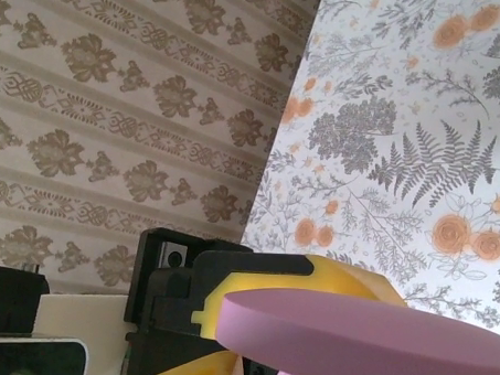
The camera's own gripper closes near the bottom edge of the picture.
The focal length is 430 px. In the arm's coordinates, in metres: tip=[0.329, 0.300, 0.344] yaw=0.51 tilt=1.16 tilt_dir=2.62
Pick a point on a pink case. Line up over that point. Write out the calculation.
Pink case: at (407, 360)
Going straight down, the gripper lands: right of the image
Error right in the image ~ 0.039 m, after correcting for the viewing angle (in raw pixels, the point is left of the landing spot)
Error up in the image ~ -0.002 m
Image right, in the arm's axes = (cos(yaw), sin(yaw)) = (cos(0.51), sin(0.51)) = (0.873, 0.488)
Image up, in the arm's axes = (-sin(yaw), cos(yaw)) = (-0.488, 0.873)
Move = error right * image right + error up * image up = 0.039 * (0.873, 0.488) + (-0.002) * (-0.488, 0.873) = (0.035, 0.017) m
Goal = tip + move = (0.329, 0.300) + (0.035, 0.017) = (0.364, 0.317) m
Distance to move = sqrt(0.035**2 + 0.017**2) = 0.039 m
Lined up before the move (within 0.02 m)? 0.039 >= 0.02, so no
